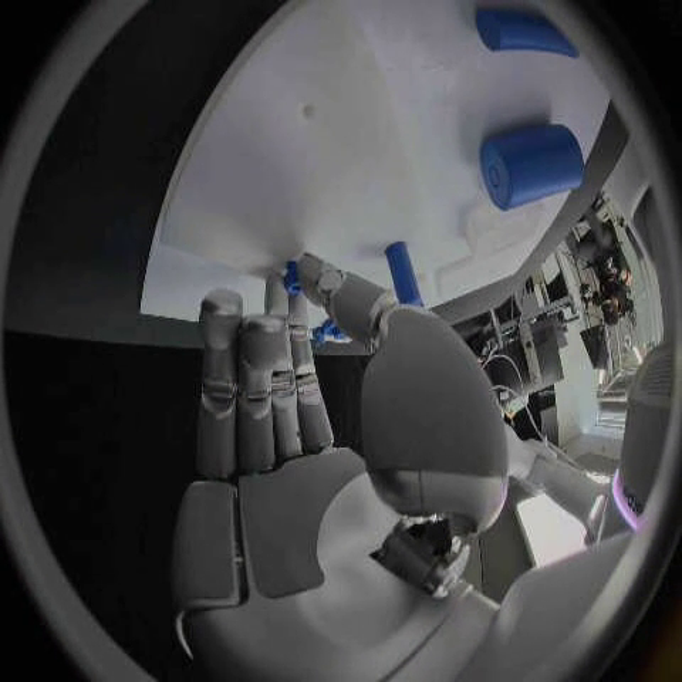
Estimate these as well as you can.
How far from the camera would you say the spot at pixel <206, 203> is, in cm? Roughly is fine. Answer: Approximately 7 cm.
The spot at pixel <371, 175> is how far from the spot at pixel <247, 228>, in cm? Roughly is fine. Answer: Approximately 7 cm.
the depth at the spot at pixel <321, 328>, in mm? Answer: Approximately 292 mm.
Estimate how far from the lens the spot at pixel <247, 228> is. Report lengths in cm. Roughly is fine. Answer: Approximately 9 cm.
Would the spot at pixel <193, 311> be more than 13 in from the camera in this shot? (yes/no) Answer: No.
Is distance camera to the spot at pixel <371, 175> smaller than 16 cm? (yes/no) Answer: Yes.
